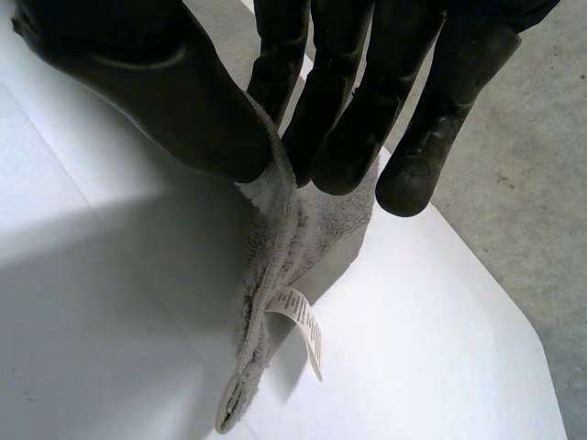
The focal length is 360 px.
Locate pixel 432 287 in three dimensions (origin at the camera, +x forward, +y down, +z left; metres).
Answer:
(0.376, 0.074, -0.148)

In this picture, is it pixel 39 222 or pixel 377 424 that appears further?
pixel 377 424

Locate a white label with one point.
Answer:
(308, 335)

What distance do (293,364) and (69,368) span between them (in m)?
0.10

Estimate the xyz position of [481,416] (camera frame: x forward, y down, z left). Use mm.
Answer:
(289, 161, -154)

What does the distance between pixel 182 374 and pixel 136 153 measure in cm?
12.4

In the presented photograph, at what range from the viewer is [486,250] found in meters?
0.59

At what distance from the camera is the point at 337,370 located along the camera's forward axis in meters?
0.20

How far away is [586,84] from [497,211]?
0.20 meters

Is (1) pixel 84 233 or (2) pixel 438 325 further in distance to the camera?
(2) pixel 438 325

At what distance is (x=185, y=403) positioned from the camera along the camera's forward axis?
13.8 cm

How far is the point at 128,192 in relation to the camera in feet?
0.60

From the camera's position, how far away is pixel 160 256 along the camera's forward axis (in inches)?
6.74

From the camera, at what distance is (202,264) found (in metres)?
0.18

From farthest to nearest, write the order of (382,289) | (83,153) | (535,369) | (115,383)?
(535,369)
(382,289)
(83,153)
(115,383)

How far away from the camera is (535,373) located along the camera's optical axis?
452 millimetres

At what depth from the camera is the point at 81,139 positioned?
183mm

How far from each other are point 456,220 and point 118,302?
578mm
